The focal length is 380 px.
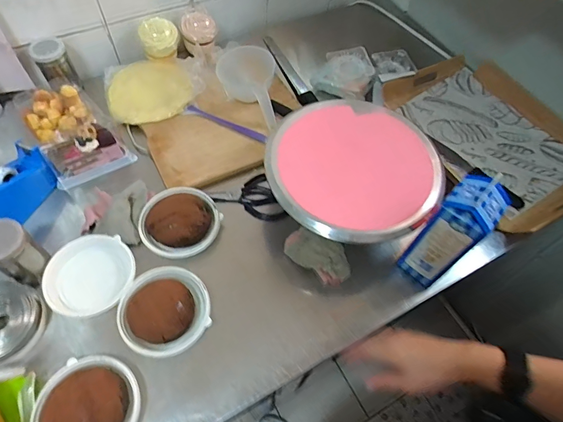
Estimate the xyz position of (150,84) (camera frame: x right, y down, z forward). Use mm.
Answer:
(-282, -273, 823)

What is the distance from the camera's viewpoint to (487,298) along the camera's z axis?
1.152 metres

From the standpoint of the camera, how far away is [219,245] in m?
0.697

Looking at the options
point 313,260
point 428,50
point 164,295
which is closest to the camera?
point 164,295

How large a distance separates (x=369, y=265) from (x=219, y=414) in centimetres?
33.9

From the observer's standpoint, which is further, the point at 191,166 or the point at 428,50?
the point at 428,50

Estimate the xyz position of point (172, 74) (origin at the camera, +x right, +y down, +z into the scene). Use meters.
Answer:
(-0.233, -0.292, 0.819)

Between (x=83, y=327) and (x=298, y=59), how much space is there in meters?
0.981

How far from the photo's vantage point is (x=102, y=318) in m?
0.607

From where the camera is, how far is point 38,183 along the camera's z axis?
0.701 m

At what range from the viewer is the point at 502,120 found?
33.84 inches

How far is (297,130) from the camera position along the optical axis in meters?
0.646

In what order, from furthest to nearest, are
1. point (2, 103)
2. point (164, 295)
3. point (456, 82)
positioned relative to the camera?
point (456, 82), point (2, 103), point (164, 295)

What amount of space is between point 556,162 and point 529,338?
0.630m

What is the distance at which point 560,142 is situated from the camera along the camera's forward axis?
83.6 centimetres

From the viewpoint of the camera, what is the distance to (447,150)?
2.655 feet

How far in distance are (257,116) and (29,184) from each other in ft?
1.467

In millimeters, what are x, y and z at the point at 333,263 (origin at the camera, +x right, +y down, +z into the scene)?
(88, 88, 640)

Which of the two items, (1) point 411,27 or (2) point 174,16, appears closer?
(2) point 174,16

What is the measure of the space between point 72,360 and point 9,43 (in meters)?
0.630

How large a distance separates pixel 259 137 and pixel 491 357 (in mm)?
551

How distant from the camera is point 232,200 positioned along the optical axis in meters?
0.722

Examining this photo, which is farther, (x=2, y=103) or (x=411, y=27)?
(x=411, y=27)
